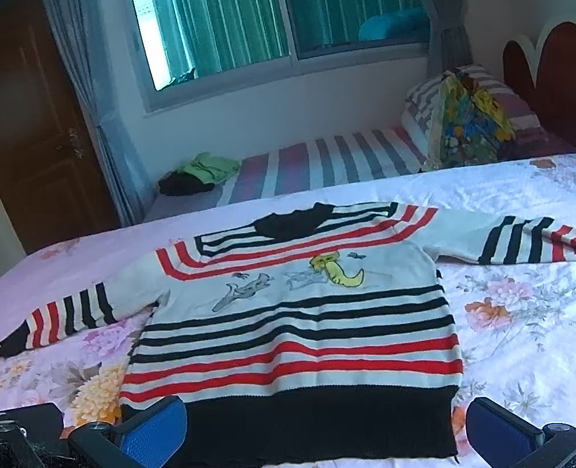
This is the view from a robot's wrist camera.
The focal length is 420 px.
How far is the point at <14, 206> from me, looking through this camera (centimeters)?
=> 243.8
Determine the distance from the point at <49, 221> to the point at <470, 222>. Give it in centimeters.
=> 260.0
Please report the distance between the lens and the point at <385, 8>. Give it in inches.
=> 82.3
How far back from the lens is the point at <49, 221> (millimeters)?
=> 2479
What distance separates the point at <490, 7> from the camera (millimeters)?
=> 1907
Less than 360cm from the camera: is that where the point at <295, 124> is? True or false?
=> true
